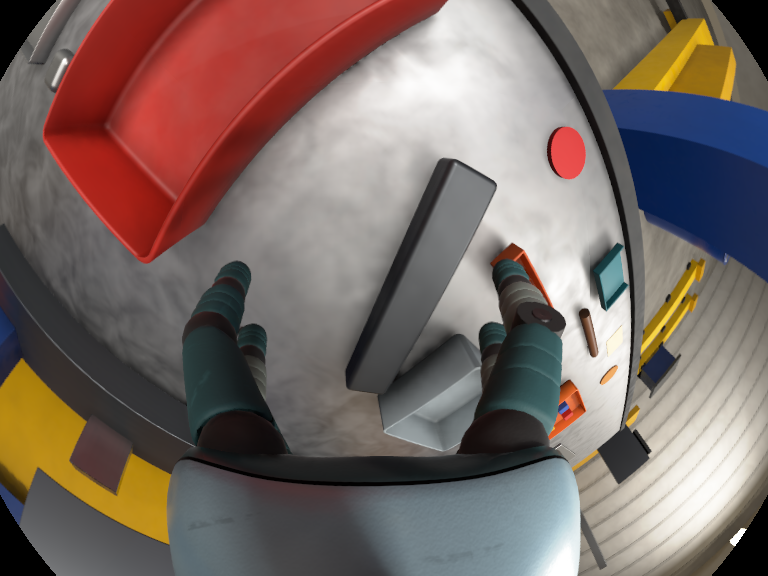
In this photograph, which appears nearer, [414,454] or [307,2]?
[307,2]

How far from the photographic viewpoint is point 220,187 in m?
0.160

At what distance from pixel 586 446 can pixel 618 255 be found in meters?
1.362

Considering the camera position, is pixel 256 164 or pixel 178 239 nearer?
pixel 178 239

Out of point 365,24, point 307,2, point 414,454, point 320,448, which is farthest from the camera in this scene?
point 414,454

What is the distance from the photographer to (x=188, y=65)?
120mm

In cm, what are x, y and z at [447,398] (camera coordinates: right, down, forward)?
(9.3, 16.2, 35.6)

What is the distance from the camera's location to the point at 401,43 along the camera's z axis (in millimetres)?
151

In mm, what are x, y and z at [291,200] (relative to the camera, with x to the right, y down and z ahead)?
(-79, -75, 207)

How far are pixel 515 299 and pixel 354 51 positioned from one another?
18.1 centimetres

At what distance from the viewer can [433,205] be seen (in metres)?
0.196

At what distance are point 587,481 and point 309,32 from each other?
6.081 metres

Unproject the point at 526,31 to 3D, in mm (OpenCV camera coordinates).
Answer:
(143, -258, 144)

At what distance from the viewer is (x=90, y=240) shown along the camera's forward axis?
168 mm

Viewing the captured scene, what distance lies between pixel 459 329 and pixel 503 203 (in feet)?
0.510

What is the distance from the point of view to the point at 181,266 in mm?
213

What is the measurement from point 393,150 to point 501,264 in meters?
0.143

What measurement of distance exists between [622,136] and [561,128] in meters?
0.742

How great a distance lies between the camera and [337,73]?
0.149 metres

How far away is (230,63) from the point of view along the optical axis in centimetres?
13.2

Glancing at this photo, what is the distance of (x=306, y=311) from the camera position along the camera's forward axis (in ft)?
0.860

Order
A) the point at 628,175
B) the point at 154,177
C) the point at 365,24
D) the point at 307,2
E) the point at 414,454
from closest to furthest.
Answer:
the point at 365,24, the point at 307,2, the point at 154,177, the point at 628,175, the point at 414,454

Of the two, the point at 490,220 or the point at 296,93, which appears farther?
the point at 490,220
